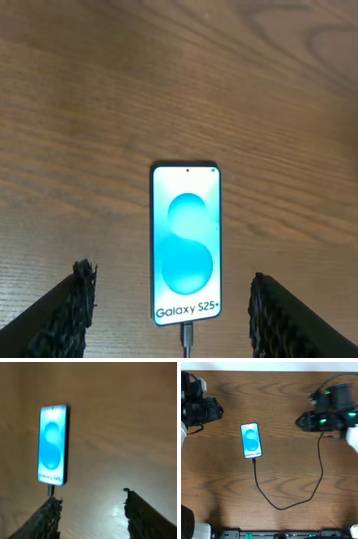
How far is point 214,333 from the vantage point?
1.129 feet

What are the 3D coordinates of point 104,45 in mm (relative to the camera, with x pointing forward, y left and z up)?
(307, 71, 128)

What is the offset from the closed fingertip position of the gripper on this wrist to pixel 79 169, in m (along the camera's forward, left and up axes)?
(0.201, 0.088, 0.043)

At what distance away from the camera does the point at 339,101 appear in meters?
0.419

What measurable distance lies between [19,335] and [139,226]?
254 mm

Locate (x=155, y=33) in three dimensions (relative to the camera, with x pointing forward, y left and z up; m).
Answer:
(0.327, 0.024, 0.148)

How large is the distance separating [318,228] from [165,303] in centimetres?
21.3

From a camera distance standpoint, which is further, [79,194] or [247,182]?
[247,182]

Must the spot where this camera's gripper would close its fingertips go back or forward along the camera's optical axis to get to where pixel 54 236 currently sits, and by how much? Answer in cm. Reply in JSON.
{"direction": "forward", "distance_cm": 19.1}

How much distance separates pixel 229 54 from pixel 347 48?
7.20 inches

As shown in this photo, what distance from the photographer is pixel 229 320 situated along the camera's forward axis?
35.1 cm

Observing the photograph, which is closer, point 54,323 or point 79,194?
point 54,323

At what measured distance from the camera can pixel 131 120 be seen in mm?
315

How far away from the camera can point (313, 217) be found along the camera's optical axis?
39.8 cm

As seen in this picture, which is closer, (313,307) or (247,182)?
(247,182)

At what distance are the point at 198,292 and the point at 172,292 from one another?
28 millimetres

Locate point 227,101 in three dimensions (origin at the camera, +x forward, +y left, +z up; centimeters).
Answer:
(35.6, -5.3, 8.6)

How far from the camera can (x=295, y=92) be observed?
393mm

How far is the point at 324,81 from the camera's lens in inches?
16.16

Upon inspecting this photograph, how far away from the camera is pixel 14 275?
0.896 ft

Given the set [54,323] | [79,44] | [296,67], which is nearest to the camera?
[54,323]

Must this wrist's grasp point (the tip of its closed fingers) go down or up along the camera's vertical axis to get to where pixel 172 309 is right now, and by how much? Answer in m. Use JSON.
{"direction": "down", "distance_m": 0.095}

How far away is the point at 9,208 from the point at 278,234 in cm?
28.4

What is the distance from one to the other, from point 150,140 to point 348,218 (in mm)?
281

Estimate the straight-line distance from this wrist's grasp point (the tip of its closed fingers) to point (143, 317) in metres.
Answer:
0.245

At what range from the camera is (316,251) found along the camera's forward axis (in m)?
0.399

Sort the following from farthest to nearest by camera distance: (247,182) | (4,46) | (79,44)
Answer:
(247,182) > (79,44) > (4,46)
